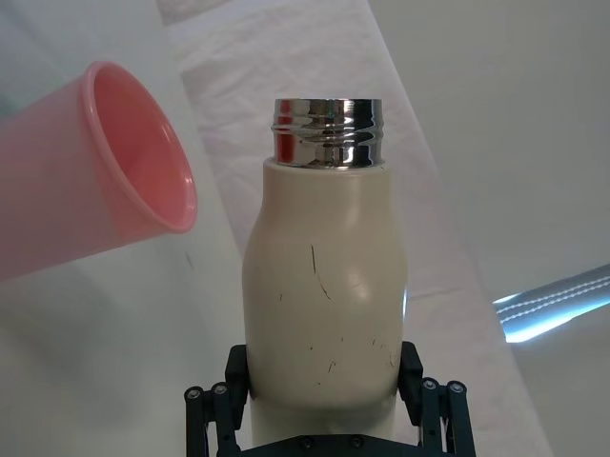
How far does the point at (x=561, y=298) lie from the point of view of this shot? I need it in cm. 72.4
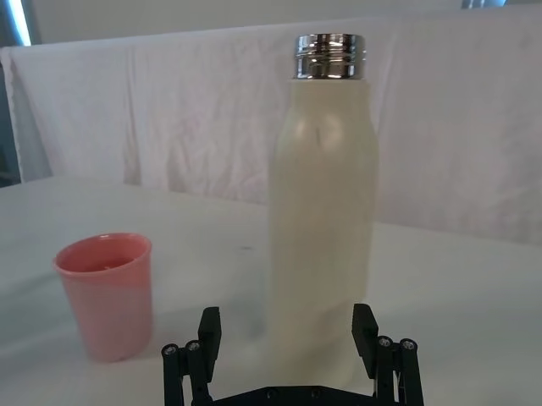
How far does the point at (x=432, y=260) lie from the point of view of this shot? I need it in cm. 40.8
